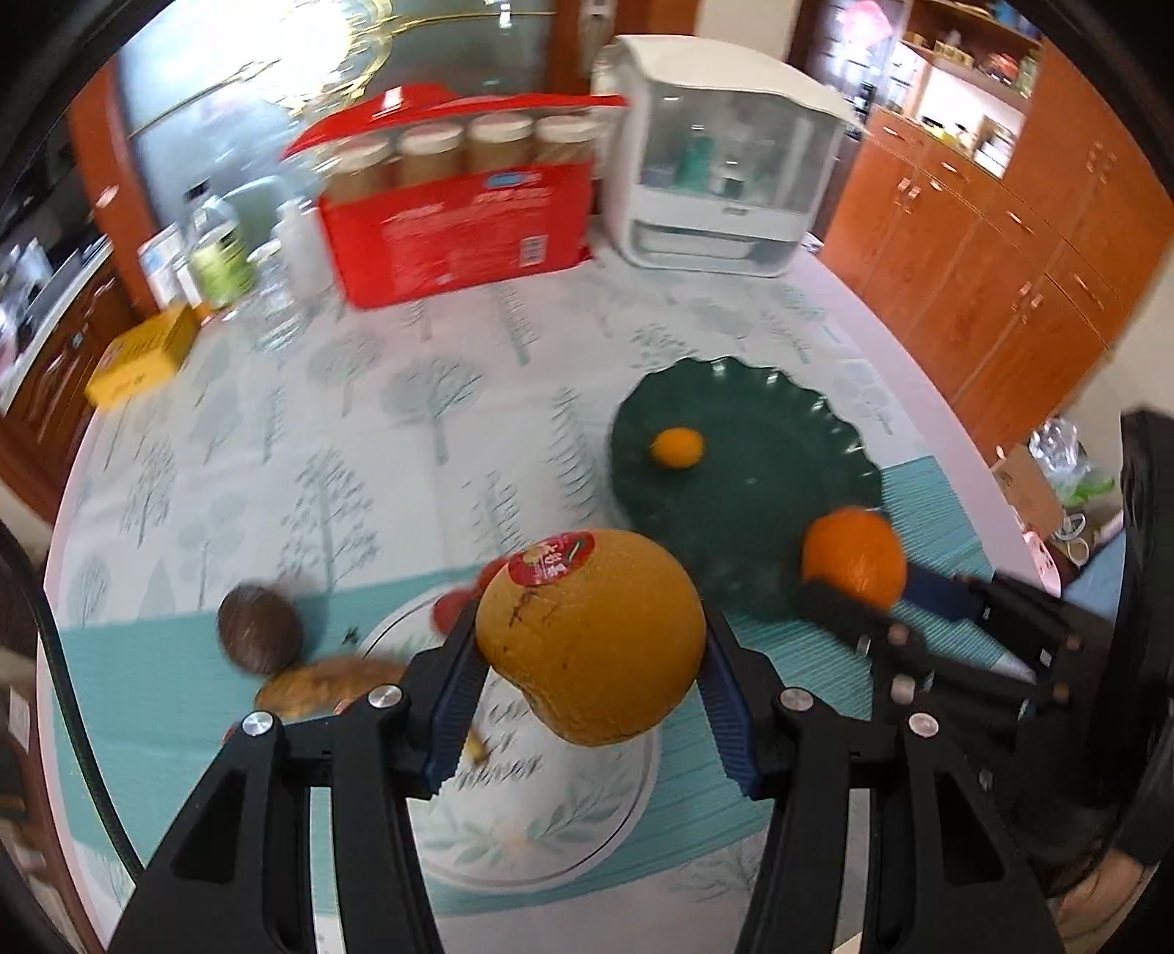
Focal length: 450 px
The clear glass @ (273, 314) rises 0.07 m from the table.
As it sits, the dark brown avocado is 0.06 m tall.
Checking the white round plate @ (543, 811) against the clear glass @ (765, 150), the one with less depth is the white round plate.
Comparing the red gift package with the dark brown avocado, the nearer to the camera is the dark brown avocado.
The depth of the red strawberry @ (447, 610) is 0.25 m.
